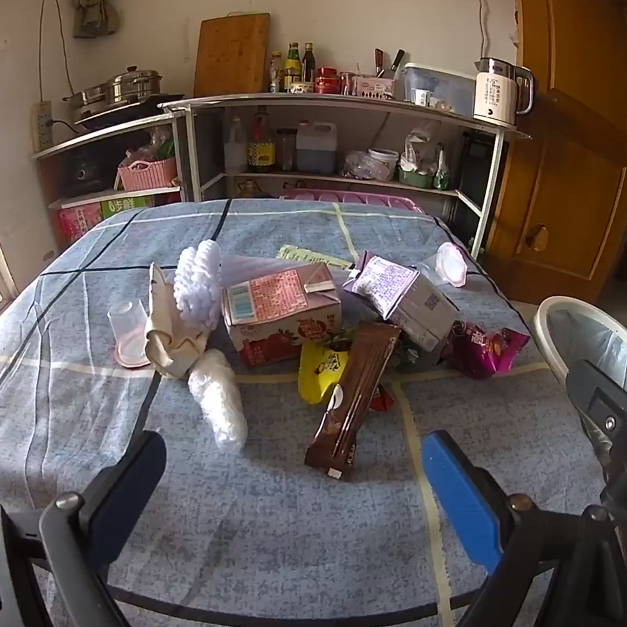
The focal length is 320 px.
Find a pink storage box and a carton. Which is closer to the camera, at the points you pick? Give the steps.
Pink storage box: at (373, 196), depth ≈ 114.5 cm
Carton: at (272, 314), depth ≈ 19.0 cm
Compare the depths: 19.0 < 114.5
Closer to the camera: carton
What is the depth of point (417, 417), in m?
0.188
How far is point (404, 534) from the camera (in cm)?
13.2
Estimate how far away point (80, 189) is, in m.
0.997
